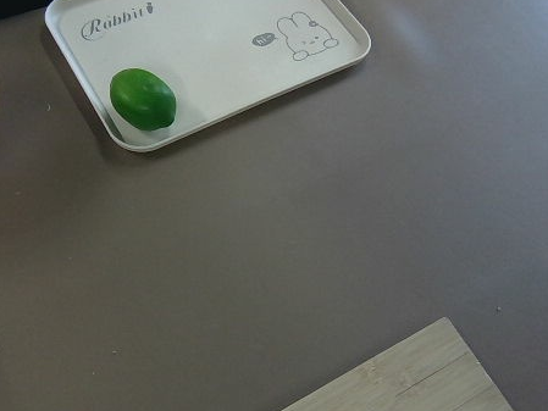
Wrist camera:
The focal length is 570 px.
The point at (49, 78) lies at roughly 22.5 inches from the camera.
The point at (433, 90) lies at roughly 24.7 inches from the camera.
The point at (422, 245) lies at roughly 20.8 inches from the camera.
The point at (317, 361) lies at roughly 18.3 inches from the camera.
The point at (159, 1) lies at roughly 25.2 inches from the camera.
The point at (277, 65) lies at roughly 24.1 inches from the camera.
